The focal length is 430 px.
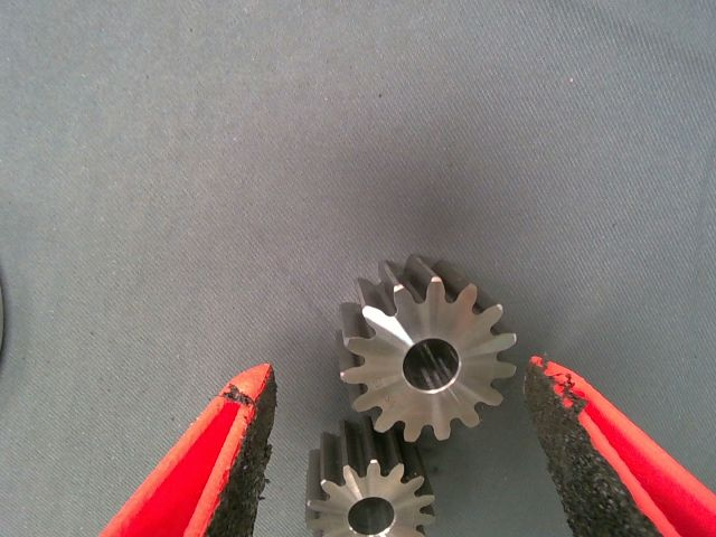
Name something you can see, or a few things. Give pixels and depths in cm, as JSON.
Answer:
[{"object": "larger gear", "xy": [431, 358], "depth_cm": 12.4}, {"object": "smaller gear", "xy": [369, 506], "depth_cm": 14.1}]

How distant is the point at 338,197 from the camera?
0.443 ft

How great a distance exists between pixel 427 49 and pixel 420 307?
0.077m

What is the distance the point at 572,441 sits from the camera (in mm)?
75

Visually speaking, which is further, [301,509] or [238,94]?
[301,509]

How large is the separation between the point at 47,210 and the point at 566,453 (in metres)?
0.147

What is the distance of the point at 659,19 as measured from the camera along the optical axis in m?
0.131

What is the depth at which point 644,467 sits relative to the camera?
64 mm

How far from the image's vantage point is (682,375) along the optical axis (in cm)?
16.0

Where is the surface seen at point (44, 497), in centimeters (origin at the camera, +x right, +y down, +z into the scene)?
(-11.0, 8.0, 14.6)

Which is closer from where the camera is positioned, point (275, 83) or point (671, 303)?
point (275, 83)

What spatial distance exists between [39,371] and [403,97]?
14.3cm

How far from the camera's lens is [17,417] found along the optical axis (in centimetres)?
13.8

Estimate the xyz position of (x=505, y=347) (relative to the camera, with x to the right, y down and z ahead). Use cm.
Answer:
(3.9, 2.3, 11.7)

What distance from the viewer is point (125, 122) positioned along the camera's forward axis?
12.3cm

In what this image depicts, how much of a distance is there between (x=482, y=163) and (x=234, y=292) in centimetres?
9.0

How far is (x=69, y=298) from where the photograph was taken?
0.131 metres
